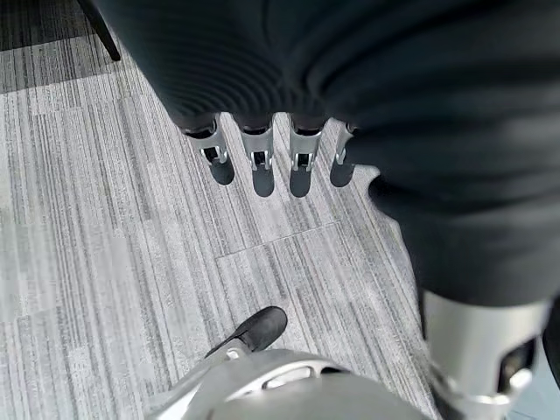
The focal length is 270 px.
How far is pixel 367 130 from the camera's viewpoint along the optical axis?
70 millimetres

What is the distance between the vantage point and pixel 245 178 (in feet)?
2.036

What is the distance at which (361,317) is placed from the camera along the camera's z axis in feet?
1.858

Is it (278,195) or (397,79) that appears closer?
(397,79)

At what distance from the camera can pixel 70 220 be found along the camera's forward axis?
0.549 meters

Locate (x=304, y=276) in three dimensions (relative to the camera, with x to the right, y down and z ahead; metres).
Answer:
(0.039, 0.107, 0.576)

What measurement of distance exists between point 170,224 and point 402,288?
513 mm

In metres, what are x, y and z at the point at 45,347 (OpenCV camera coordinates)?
(-0.434, 0.220, 0.488)

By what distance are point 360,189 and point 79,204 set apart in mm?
609

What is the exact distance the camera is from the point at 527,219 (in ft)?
0.202

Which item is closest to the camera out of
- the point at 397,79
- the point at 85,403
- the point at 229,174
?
the point at 397,79

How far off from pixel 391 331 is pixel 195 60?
61.0 centimetres

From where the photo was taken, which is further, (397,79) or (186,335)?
(186,335)

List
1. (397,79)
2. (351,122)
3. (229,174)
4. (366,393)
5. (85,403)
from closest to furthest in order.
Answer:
(397,79)
(351,122)
(366,393)
(229,174)
(85,403)

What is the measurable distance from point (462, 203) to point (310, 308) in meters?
0.527

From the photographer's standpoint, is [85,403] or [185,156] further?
[185,156]

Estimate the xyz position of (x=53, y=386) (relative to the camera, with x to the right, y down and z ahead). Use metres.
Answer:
(-0.409, 0.283, 0.476)

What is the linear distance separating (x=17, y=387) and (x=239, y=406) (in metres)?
0.612

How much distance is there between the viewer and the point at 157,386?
0.496 metres

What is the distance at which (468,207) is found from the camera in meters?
0.062

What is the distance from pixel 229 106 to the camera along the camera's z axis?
0.086m

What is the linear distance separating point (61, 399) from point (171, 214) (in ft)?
1.228

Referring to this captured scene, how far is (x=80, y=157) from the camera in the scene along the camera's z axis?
23.03 inches
